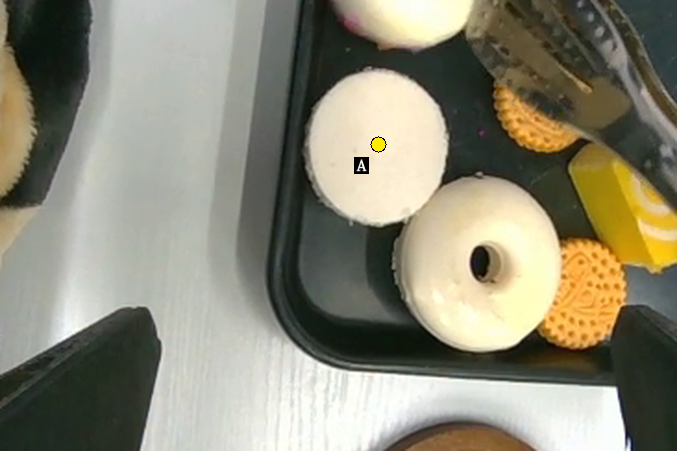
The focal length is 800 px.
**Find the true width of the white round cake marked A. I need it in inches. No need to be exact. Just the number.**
2

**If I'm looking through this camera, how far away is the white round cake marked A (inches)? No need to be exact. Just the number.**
12

